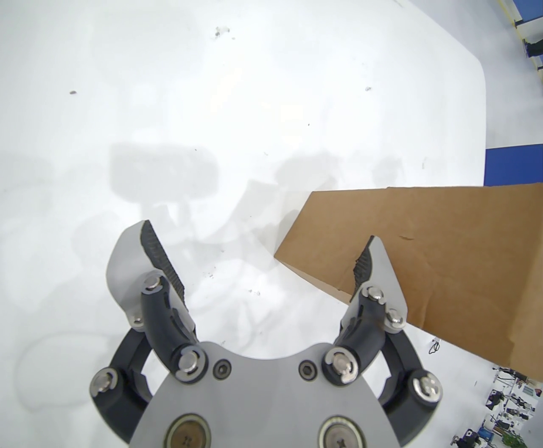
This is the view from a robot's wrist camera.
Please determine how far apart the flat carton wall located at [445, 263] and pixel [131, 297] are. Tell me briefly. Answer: Close to 14.1 cm.
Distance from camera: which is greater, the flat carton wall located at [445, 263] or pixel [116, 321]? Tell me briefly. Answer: The more distant is pixel [116, 321].
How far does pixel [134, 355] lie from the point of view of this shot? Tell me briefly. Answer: Estimated at 7.5 cm.
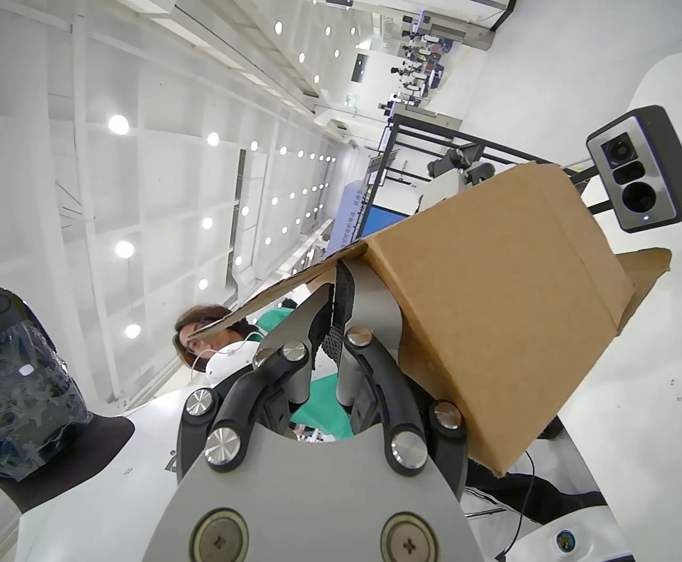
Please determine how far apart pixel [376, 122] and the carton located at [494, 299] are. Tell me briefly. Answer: Close to 598.0 cm.
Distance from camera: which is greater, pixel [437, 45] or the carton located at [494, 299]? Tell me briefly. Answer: The more distant is pixel [437, 45].
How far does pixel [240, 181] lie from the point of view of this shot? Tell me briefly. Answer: Estimated at 466.9 cm.
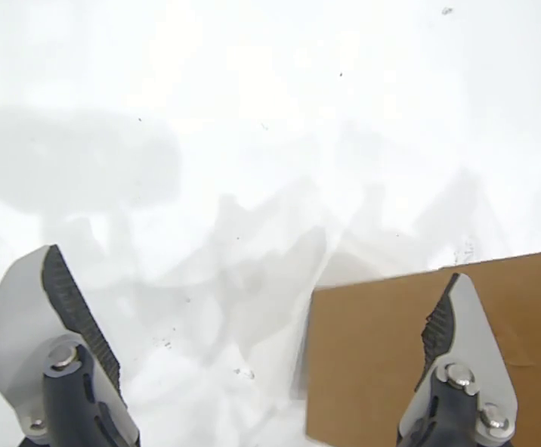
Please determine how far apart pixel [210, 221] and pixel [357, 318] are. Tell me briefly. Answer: Close to 8.5 cm.
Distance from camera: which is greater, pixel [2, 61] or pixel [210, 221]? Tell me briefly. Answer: The more distant is pixel [210, 221].
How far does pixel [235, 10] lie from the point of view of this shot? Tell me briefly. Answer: Estimated at 17.4 cm.
